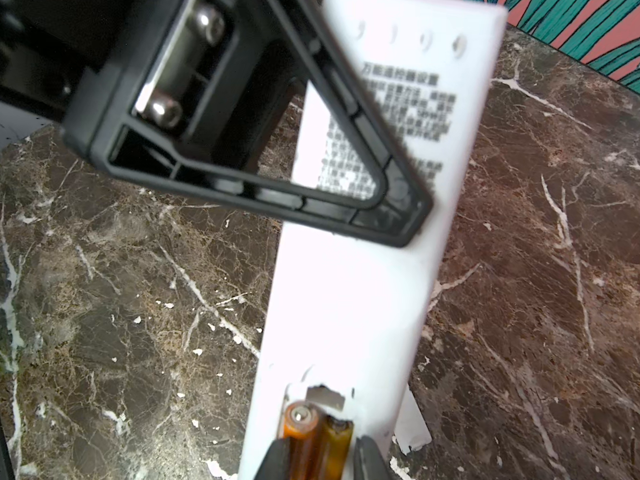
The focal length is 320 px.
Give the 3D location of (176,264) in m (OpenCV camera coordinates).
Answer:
(-0.145, 0.024, 0.326)

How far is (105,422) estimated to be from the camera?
259 millimetres

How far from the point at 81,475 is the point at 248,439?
24.1cm

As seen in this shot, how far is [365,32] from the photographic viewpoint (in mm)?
89

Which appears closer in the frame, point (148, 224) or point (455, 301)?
point (455, 301)

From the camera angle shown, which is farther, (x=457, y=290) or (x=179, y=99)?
(x=457, y=290)

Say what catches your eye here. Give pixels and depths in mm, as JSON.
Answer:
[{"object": "batteries", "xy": [302, 428], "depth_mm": 95}, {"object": "marble table", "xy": [610, 321], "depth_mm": 268}, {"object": "remote control", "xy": [365, 296], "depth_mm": 94}]

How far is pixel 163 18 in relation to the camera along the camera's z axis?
0.246 feet

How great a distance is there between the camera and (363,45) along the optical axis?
0.089 metres

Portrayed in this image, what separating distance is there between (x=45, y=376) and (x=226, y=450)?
182 millimetres

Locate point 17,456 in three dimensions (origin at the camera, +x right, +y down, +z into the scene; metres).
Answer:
(-0.249, 0.167, 0.251)

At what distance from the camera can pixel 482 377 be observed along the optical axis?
255 mm

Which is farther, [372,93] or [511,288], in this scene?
[511,288]

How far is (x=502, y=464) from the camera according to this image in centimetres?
22.5

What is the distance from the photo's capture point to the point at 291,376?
3.88 inches

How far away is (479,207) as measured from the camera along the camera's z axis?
331 millimetres

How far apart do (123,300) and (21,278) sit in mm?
122

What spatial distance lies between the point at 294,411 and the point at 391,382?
0.031m
